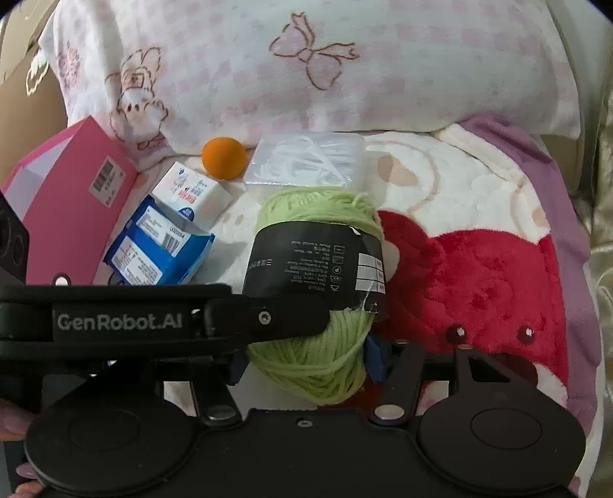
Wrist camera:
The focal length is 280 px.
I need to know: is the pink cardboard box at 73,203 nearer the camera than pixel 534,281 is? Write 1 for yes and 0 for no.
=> 0
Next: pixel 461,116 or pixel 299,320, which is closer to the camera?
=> pixel 299,320
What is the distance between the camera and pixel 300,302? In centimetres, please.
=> 9.5
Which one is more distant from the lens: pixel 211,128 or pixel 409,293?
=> pixel 211,128
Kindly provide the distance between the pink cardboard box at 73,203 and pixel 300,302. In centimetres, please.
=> 27.0
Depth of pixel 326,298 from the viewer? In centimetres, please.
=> 10.7
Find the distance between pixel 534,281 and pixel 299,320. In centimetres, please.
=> 16.0
